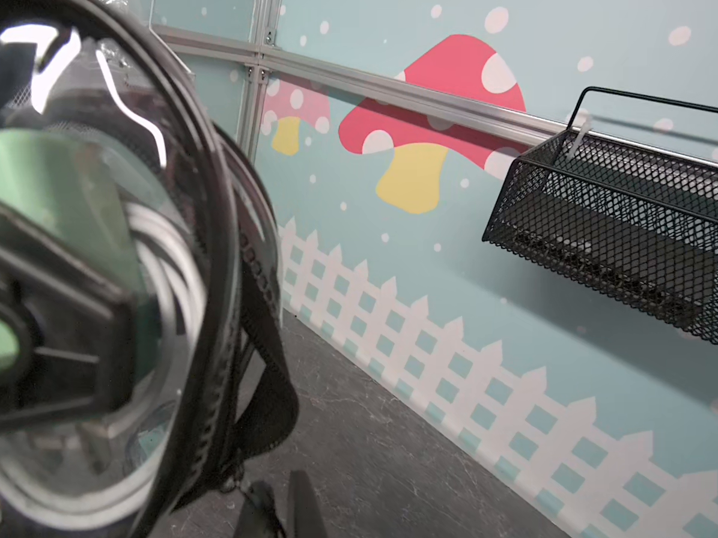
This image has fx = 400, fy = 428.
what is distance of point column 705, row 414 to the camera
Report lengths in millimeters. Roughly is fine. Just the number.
531
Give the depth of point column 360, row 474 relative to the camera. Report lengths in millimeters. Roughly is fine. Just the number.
546
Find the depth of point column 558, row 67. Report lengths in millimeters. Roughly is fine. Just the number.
545
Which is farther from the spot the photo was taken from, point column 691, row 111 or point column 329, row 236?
point column 329, row 236
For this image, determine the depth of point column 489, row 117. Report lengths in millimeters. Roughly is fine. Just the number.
561
